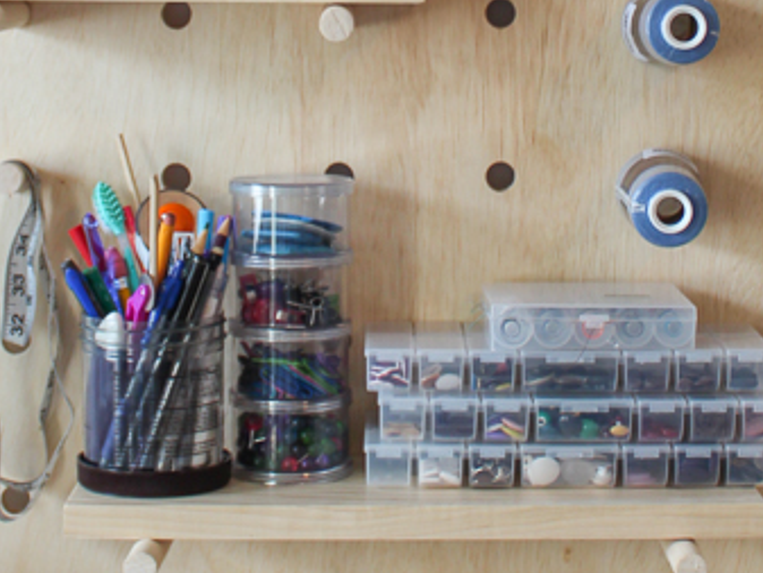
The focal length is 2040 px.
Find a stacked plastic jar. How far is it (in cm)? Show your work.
Pixel: (290, 329)
Edge pixels: (290, 180), (293, 483)
Span in the image = √((293 - 290)² + (483 - 180)²) = 303 px
Real span ≈ 18.6 cm
Depth = focal length · real span / span in the image = 2040 · 18.6 / 303 = 125.2 cm
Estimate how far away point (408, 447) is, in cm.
123.5
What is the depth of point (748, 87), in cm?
132.4
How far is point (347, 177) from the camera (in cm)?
130.8
